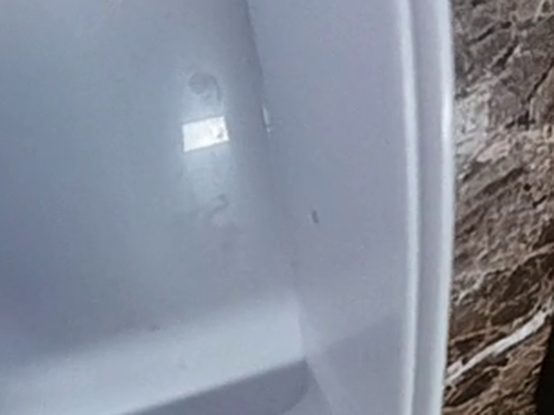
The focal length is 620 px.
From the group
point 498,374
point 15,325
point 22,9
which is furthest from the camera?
point 498,374

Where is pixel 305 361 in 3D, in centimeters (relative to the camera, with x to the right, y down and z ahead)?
(0.6, 3.0, 11.8)

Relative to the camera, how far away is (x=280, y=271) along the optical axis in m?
0.11

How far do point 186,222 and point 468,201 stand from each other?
0.06 metres

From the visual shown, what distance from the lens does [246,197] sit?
9.6cm

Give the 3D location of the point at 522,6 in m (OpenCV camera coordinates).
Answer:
(0.045, -0.036, 0.102)

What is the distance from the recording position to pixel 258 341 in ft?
0.37

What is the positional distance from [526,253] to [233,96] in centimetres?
8.2

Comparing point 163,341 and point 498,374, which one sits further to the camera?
point 498,374

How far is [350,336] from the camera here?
8.8 centimetres

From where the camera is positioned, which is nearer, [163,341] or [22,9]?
[22,9]

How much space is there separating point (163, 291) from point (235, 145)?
2.7 centimetres

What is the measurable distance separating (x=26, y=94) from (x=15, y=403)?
0.185 ft

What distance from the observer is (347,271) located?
8.1 cm

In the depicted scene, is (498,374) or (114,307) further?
(498,374)

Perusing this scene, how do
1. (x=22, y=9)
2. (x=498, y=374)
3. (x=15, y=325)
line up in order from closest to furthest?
(x=22, y=9) < (x=15, y=325) < (x=498, y=374)

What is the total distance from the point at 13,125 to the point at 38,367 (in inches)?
1.72

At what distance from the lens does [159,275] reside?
97 millimetres

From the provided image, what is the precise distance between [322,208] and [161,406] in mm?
54

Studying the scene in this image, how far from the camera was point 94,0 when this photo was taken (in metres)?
0.07

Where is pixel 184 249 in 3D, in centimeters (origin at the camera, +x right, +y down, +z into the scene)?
(-1.4, 0.7, 9.7)

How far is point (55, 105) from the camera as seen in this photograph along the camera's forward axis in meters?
0.08

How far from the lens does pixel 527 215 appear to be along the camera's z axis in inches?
5.03
